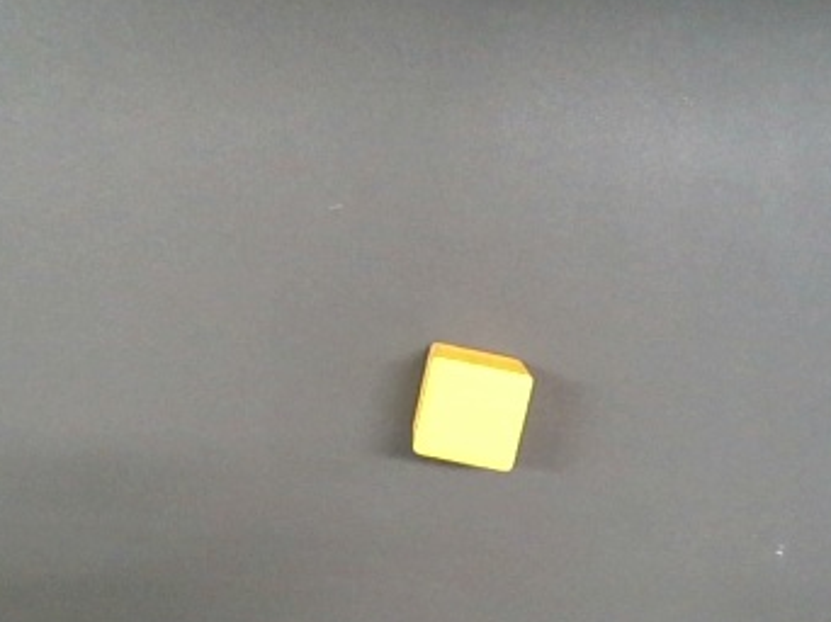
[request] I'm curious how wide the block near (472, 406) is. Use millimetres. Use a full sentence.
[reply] The block near (472, 406) is roughly 51 millimetres across.
